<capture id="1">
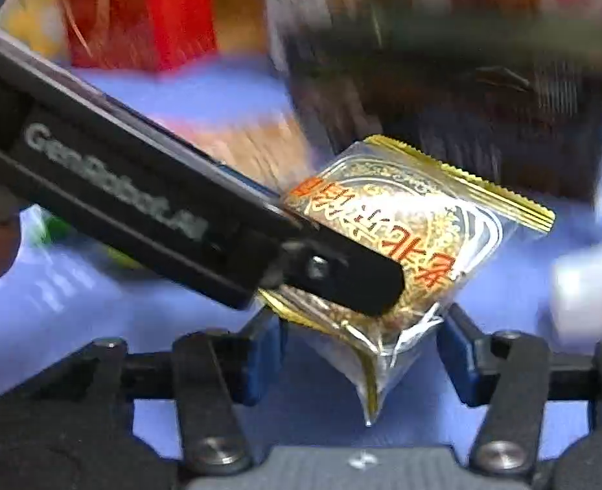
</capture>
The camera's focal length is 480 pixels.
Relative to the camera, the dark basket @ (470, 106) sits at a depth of 22.6 centimeters.
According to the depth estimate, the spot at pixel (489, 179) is 24.0 centimeters from the camera.
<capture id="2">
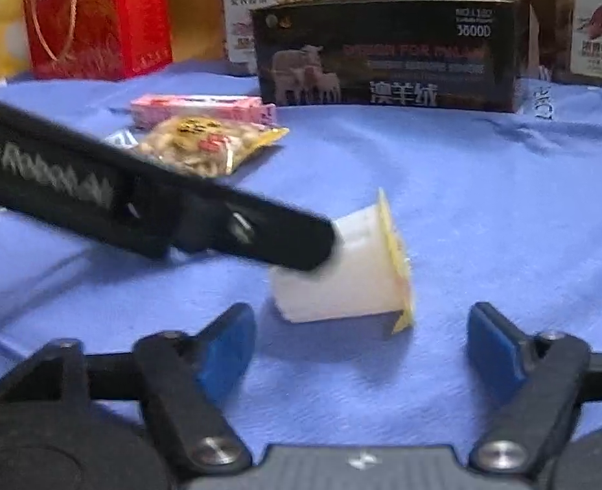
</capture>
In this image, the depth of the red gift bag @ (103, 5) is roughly 50.2 centimeters.
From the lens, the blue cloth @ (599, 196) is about 20.3 centimeters away.
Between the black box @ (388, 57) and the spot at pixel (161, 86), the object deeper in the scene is the spot at pixel (161, 86).
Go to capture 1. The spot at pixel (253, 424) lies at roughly 15.8 centimeters from the camera.
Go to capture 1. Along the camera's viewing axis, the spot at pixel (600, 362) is 7.4 centimeters out.
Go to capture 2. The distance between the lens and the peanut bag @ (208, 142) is 27.5 centimeters.
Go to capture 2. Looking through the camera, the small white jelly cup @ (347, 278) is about 14.5 centimeters away.
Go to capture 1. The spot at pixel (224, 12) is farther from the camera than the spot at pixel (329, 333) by 43.1 centimeters.
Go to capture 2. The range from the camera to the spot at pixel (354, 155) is 27.3 centimeters.
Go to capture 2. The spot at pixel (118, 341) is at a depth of 16.9 centimeters.
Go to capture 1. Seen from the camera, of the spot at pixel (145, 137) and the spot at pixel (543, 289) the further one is the spot at pixel (543, 289).
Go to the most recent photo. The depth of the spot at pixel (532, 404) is 6.6 centimeters.
